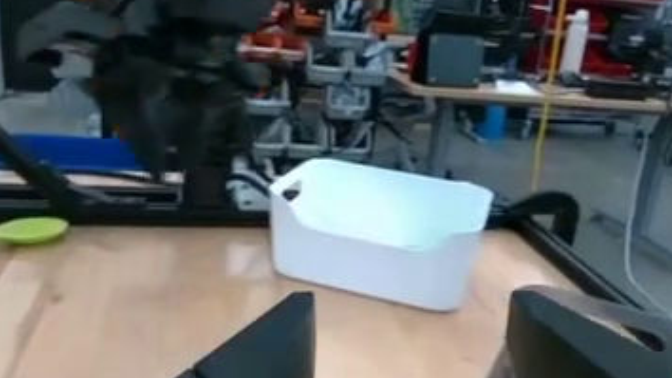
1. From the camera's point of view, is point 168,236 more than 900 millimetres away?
No.
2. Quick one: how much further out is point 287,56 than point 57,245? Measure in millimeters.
1617 millimetres.
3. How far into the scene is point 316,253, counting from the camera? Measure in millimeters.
547 millimetres.
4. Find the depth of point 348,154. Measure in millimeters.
2397 millimetres.
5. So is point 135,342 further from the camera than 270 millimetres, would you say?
Yes.
